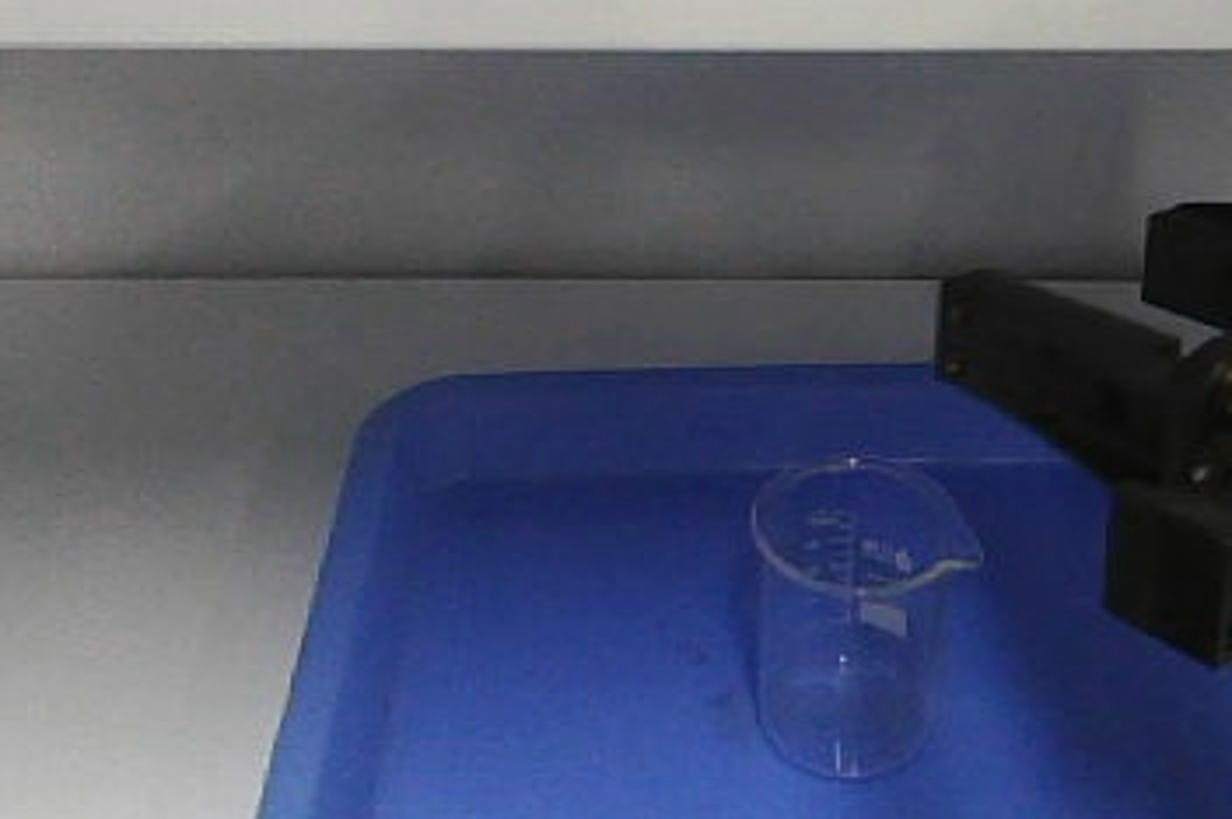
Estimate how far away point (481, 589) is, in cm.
56.4
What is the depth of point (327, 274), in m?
0.744
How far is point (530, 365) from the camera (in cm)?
68.8
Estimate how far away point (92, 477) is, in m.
0.623
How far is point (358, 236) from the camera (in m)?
0.748
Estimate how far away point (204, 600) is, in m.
0.563
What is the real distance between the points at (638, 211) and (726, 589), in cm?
22.1
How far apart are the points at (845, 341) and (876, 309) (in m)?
0.031
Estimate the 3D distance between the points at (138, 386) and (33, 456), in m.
0.051
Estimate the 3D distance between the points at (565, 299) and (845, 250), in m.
0.124
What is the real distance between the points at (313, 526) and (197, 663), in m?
0.067
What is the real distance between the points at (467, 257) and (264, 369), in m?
0.107
